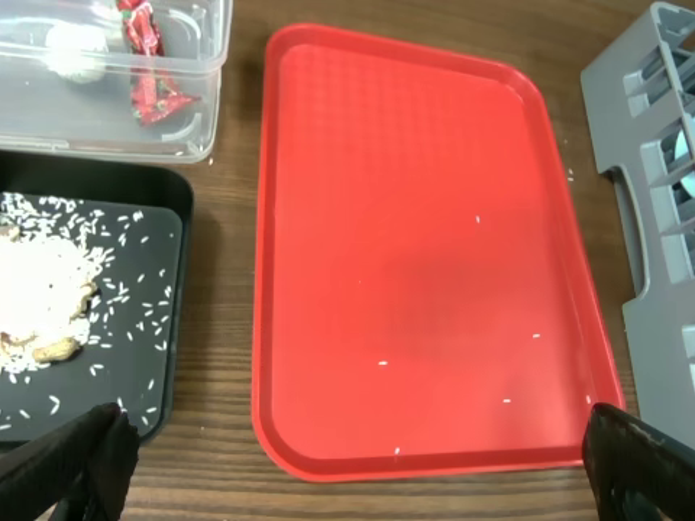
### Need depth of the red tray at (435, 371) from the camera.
It's about 36.2 cm away.

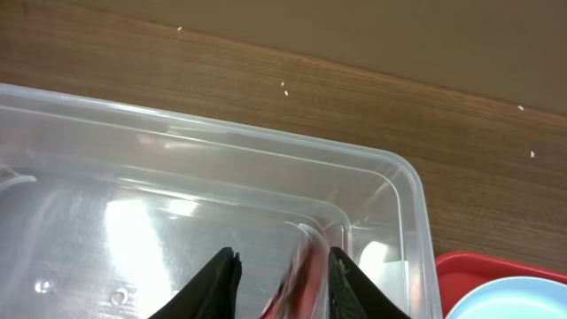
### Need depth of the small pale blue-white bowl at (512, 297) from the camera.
It's about 21.2 cm away.

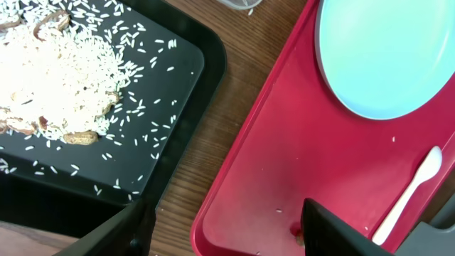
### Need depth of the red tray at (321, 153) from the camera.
It's about 26.3 cm away.

